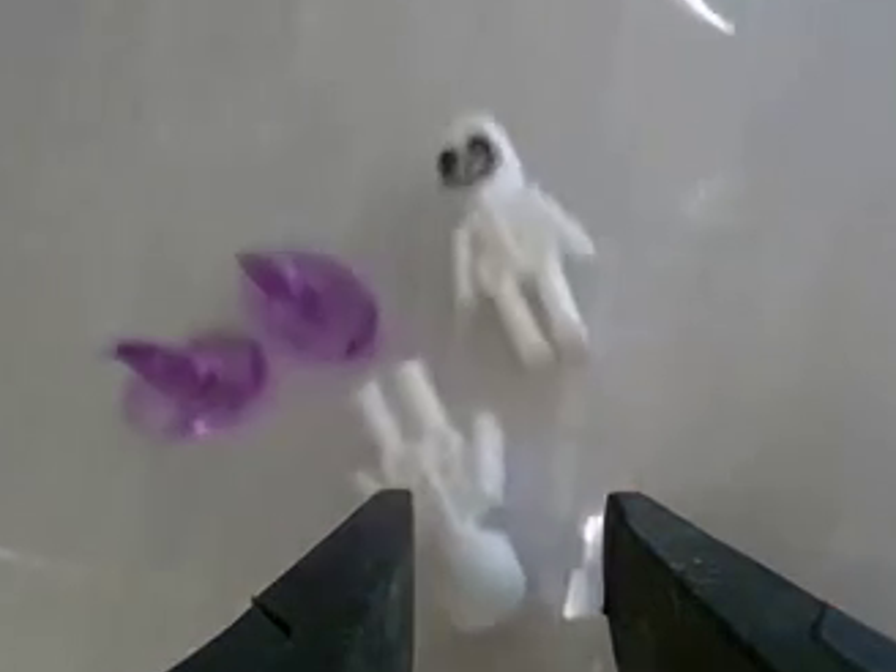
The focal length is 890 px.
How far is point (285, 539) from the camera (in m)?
0.13
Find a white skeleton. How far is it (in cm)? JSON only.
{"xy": [520, 233], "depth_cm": 11.9}
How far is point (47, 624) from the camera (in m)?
0.13
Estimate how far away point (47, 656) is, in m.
0.13
